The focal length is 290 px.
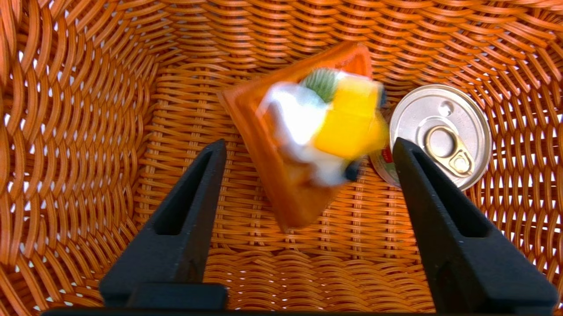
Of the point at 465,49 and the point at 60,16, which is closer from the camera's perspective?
the point at 60,16

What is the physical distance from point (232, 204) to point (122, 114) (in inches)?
3.47

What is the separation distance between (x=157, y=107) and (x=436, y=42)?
0.19m

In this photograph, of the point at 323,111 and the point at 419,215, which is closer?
the point at 419,215

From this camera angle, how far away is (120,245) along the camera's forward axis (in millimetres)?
162

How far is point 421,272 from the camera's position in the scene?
0.20 m

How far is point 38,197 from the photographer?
121 mm

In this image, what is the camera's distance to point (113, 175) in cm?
16.6

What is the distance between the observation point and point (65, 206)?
134 millimetres

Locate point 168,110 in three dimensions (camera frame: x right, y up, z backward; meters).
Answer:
(-0.078, 0.034, -0.193)

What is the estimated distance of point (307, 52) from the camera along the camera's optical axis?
18.8 centimetres

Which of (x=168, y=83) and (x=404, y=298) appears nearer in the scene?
(x=404, y=298)

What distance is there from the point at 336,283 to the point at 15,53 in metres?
0.19

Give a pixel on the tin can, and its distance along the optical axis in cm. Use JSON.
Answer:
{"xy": [440, 133], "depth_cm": 18.3}

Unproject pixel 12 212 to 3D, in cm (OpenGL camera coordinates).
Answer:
(-10.6, -2.1, -11.1)

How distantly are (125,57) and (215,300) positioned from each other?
0.16m

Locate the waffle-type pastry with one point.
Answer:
(308, 145)

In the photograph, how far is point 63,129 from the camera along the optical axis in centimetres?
13.3

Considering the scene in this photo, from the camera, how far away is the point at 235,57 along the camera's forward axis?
0.642ft
